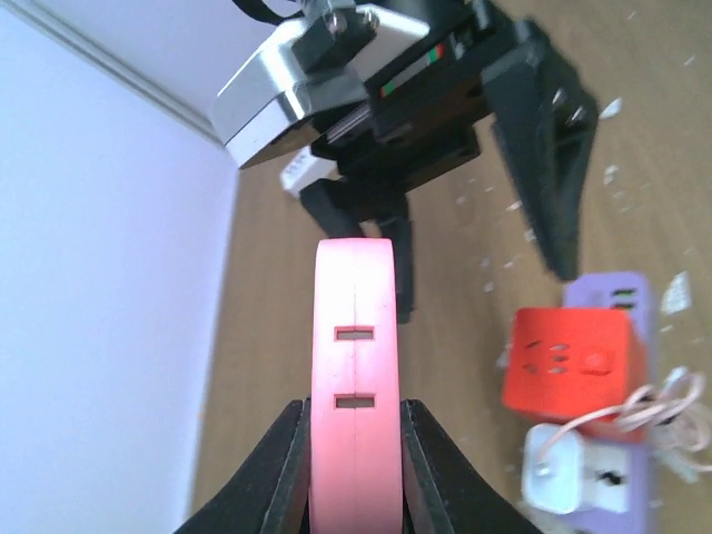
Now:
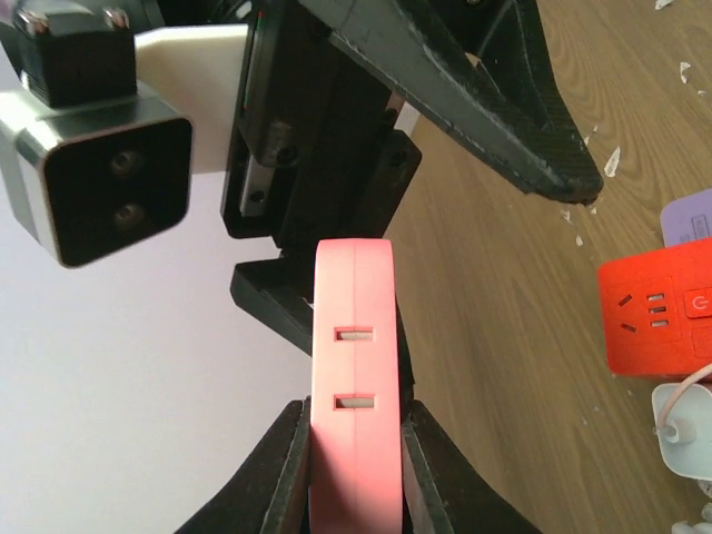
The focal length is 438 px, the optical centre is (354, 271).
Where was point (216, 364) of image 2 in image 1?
[75, 306]
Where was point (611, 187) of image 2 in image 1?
[528, 249]
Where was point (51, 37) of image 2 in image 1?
moved
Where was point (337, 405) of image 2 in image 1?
moved
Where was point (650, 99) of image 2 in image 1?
hidden
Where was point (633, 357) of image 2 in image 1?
[527, 395]
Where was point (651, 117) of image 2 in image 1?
hidden
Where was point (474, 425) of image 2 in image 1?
hidden
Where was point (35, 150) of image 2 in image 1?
moved
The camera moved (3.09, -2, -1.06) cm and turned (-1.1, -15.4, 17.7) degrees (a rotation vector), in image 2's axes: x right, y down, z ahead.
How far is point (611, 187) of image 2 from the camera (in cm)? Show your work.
In image 1: (528, 249)
Lens distortion: small
Corrected for the turn = (528, 249) rotated by (1.1, 15.4, -17.7) degrees = (663, 156)
Disparity in x = 663 − 611 = 52 px
Pixels from centre = 663 − 354 = 309 px
Depth = (focal length × move right − pixels from centre × move ahead) / disparity = (438 × 3.09 − 309 × (-1.06)) / 52 = (1353.42 − (-327.54)) / 52 = 1680.96 / 52 = 32.3 cm
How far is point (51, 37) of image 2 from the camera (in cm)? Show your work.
In image 1: it moved, so can't triangulate
Estimated depth ≈ 9.3 cm
